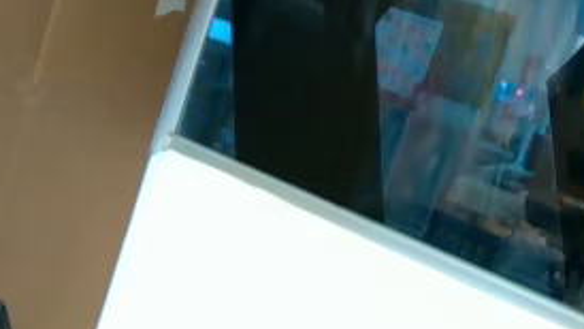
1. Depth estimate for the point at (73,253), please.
roughly 82.3 centimeters
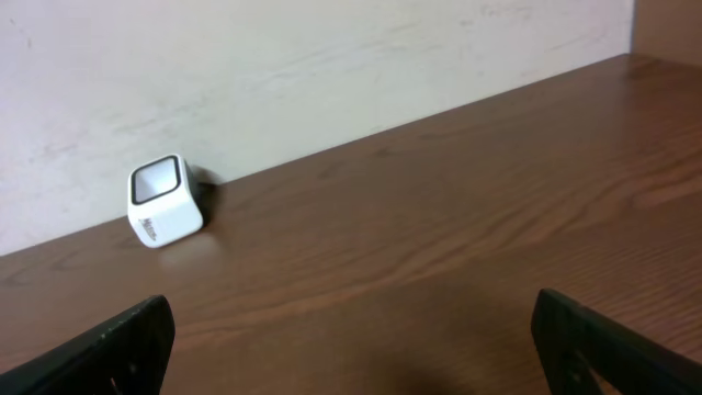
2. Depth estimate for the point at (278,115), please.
roughly 58.5 centimeters
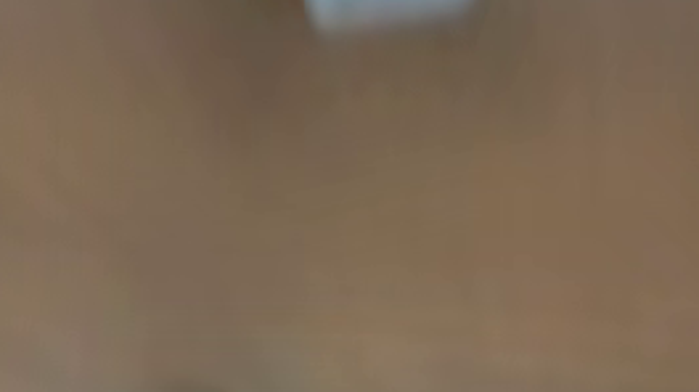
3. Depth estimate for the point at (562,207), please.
roughly 43.8 centimeters
